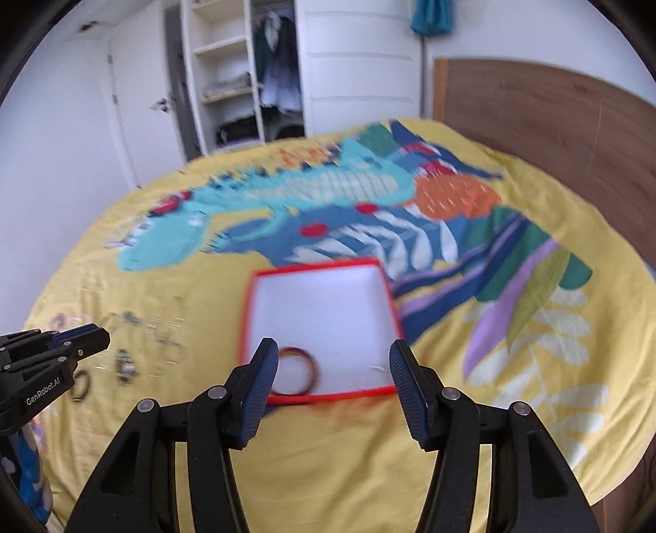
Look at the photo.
<question>Tell me the distance from the viewpoint to the surface at [327, 152].
Options: 35.2 inches | 16.2 inches | 7.5 inches | 3.5 inches</question>
<answer>35.2 inches</answer>
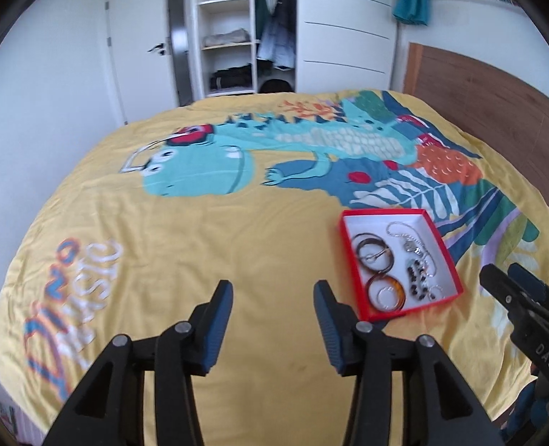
<question>Tell me the distance from the viewpoint to the surface at [301, 143].
Options: 25.1 inches | 49.8 inches</question>
<answer>25.1 inches</answer>
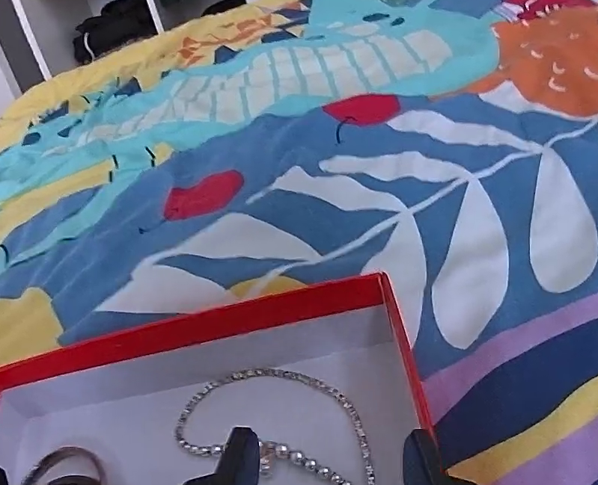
<question>Tell me the distance from the viewpoint to the surface at [342, 242].
Options: 9.1 inches | 5.6 inches</question>
<answer>9.1 inches</answer>
